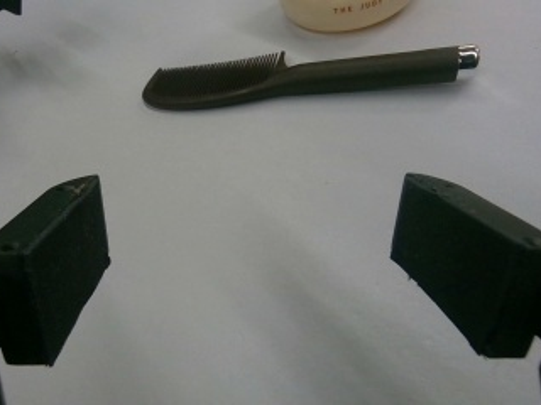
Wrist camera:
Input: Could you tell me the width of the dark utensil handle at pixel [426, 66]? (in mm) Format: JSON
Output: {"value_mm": 19}
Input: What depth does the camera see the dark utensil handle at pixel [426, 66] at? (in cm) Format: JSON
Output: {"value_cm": 20.3}
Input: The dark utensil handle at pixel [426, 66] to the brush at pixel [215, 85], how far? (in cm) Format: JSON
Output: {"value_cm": 13.0}
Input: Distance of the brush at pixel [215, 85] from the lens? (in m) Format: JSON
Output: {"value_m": 0.256}
